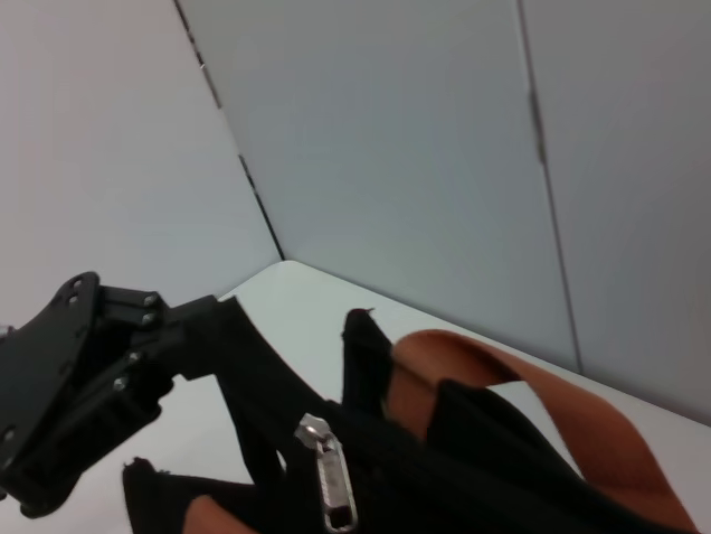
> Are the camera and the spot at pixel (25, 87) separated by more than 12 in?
yes
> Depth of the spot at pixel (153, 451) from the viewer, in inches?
22.6 in
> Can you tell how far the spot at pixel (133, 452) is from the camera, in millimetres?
577 mm
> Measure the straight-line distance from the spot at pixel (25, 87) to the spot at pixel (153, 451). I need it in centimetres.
33.4 cm
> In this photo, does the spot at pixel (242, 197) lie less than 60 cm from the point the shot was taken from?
no
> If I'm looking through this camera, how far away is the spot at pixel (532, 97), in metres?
0.382 m
